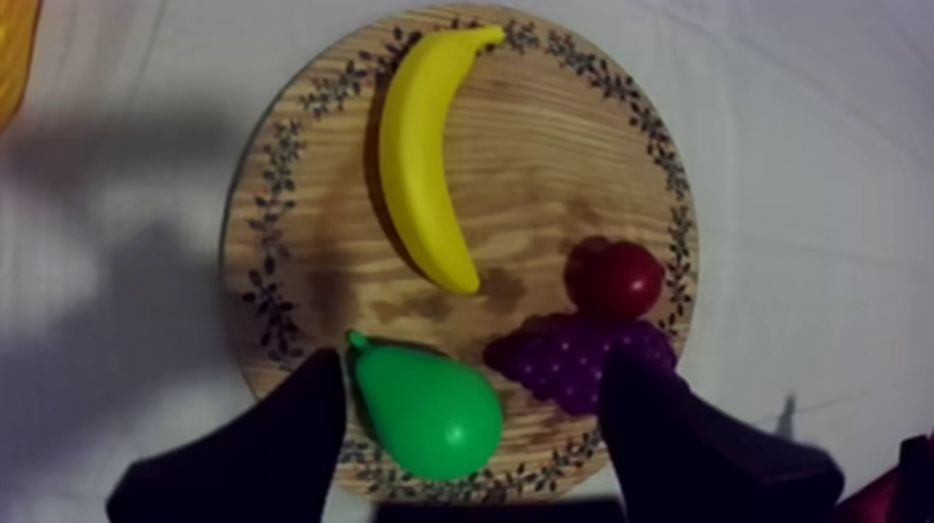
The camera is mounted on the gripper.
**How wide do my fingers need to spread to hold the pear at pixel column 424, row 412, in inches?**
3.0 in.

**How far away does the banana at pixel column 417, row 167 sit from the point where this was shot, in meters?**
0.268 m.

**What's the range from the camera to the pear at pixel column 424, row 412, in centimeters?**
25.9 cm.

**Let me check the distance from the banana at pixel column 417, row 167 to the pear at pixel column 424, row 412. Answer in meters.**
0.122 m.

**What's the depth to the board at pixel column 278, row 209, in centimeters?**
27.2 cm.

